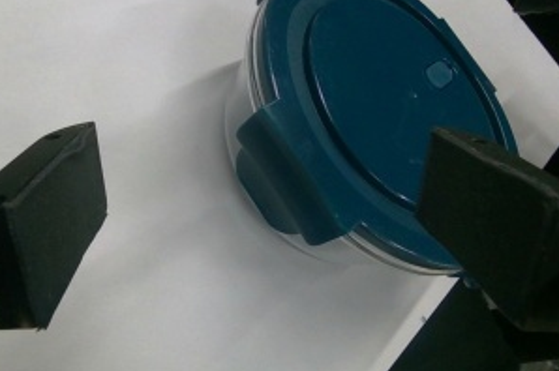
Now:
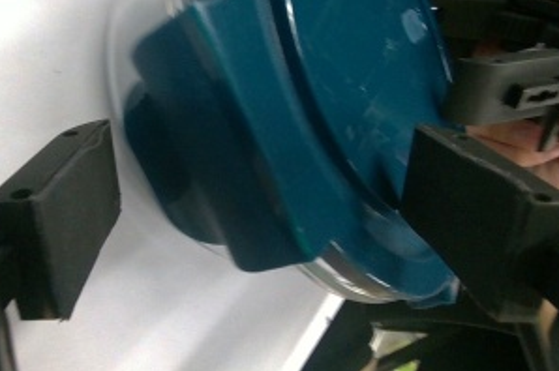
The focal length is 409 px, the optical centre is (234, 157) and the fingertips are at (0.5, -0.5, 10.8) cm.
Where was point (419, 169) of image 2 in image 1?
[435, 171]
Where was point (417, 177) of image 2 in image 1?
[433, 182]
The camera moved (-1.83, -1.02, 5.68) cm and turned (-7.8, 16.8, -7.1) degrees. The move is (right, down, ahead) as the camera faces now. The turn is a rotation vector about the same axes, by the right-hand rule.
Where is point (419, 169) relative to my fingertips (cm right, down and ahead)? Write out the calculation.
In image 1: (435, 171)
Lens distortion: small
With the camera's turn undone = (435, 171) rotated by (7.8, -16.8, 7.1) degrees = (302, 132)
Shift in x = 302 − 419 = -117 px
Pixels from centre = 302 − 234 = 68 px
Depth = (focal length × move right − pixels from centre × move ahead) ÷ shift = (409 × (-1.83) − 68 × 5.68) ÷ (-117) = (-748.47 − 386.24) ÷ (-117) = -1134.71 ÷ (-117) = 9.7 cm
Right of the camera = (x − centre x) × depth ÷ focal length = (419 − 234) × 9.7 ÷ 409 = 4.4 cm
Down from the camera = (y − centre y) × depth ÷ focal length = (169 − 157) × 9.7 ÷ 409 = 0.3 cm
Offset = (right, down, depth) − fingertips = (4.4, 0.3, 9.7) − (0.5, -0.5, 10.8) = (3.9, 0.8, -1.1) cm
If I closed now, would that point be between the fingertips? maybe
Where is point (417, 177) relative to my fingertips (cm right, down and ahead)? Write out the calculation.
In image 1: (433, 182)
Lens distortion: small
With the camera's turn undone = (433, 182) rotated by (7.8, -16.8, 7.1) degrees = (299, 141)
Shift in x = 299 − 417 = -118 px
Pixels from centre = 299 − 234 = 65 px
Depth = (focal length × move right − pixels from centre × move ahead) ÷ shift = (409 × (-1.83) − 65 × 5.68) ÷ (-118) = (-748.47 − 369.2) ÷ (-118) = -1117.67 ÷ (-118) = 9.5 cm
Right of the camera = (x − centre x) × depth ÷ focal length = (417 − 234) × 9.5 ÷ 409 = 4.3 cm
Down from the camera = (y − centre y) × depth ÷ focal length = (177 − 157) × 9.5 ÷ 409 = 0.5 cm
Offset = (right, down, depth) − fingertips = (4.3, 0.5, 9.5) − (0.5, -0.5, 10.8) = (3.8, 1.0, -1.3) cm
If I closed now, would that point be between the fingertips? maybe
